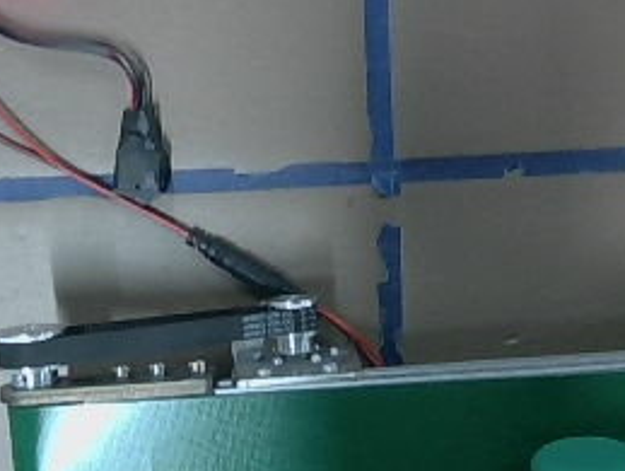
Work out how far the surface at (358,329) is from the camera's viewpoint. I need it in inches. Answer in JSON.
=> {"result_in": 19.0}
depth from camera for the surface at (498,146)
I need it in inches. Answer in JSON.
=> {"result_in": 18.8}
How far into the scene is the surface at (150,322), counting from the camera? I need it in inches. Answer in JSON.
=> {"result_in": 16.9}
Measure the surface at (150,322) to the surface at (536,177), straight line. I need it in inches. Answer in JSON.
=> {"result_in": 6.8}
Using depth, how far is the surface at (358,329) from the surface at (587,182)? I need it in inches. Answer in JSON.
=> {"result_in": 4.4}
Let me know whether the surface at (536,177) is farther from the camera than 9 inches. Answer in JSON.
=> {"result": true}
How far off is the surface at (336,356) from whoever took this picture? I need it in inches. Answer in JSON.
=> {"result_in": 17.7}
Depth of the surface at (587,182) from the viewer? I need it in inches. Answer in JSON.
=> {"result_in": 19.0}
